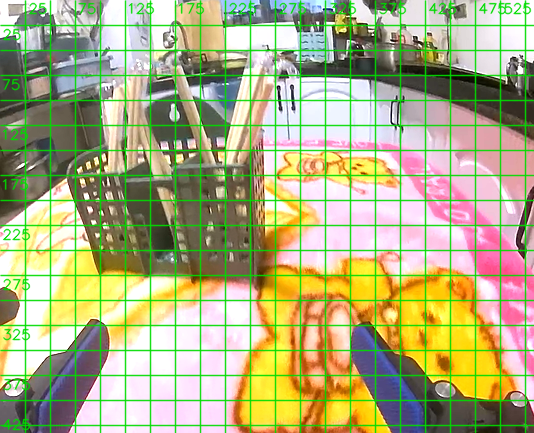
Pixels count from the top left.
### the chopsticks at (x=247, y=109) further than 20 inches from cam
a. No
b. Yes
a. No

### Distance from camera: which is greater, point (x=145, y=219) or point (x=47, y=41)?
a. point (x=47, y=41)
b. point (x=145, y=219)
a. point (x=47, y=41)

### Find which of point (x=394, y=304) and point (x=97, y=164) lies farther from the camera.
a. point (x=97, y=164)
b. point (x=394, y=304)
a. point (x=97, y=164)

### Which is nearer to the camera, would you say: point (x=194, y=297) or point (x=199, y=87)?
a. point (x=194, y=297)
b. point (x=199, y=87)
a. point (x=194, y=297)

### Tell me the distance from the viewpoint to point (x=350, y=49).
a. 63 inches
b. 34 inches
a. 63 inches

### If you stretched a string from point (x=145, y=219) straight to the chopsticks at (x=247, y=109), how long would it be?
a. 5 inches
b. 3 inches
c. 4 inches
a. 5 inches

